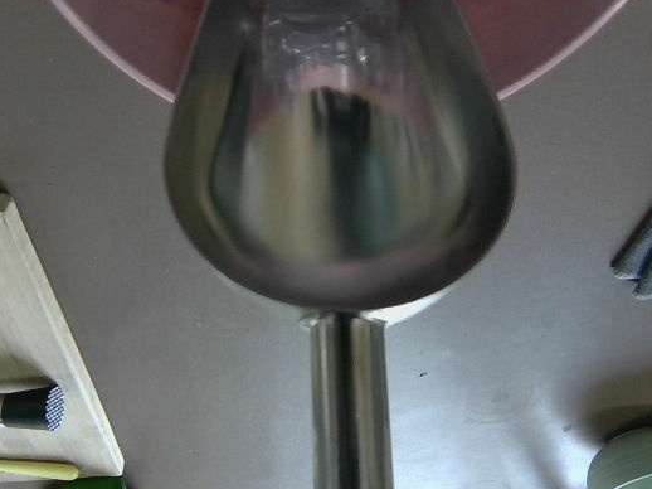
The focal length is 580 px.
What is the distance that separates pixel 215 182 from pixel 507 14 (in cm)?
12.8

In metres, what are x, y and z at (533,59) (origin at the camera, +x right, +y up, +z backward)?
(0.068, 0.061, -0.194)

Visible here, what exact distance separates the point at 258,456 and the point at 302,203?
490 millimetres

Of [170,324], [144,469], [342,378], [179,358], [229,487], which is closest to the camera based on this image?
[342,378]

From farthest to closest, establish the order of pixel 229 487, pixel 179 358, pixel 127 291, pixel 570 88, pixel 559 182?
pixel 229 487 → pixel 179 358 → pixel 127 291 → pixel 559 182 → pixel 570 88

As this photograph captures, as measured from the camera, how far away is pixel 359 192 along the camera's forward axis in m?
0.135

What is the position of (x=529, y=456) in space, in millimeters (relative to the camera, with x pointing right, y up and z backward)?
(211, -220, -617)

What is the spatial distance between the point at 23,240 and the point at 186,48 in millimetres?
204

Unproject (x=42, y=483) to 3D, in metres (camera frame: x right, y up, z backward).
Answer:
(-0.279, -0.235, -0.564)

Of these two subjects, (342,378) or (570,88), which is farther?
(570,88)

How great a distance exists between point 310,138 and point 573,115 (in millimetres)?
236

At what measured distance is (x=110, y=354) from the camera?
17.22 inches

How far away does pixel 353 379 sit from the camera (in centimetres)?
11.4

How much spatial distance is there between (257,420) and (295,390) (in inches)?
2.22

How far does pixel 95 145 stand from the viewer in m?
0.310

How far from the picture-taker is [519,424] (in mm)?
565

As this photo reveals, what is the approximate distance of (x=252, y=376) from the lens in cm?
47.3

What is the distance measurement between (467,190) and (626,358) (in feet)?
1.422

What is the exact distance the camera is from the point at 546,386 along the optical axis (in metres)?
0.521

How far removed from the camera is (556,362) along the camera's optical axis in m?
0.495

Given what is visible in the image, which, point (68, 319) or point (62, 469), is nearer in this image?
point (68, 319)

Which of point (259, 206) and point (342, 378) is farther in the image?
point (259, 206)

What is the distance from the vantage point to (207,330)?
1.404ft
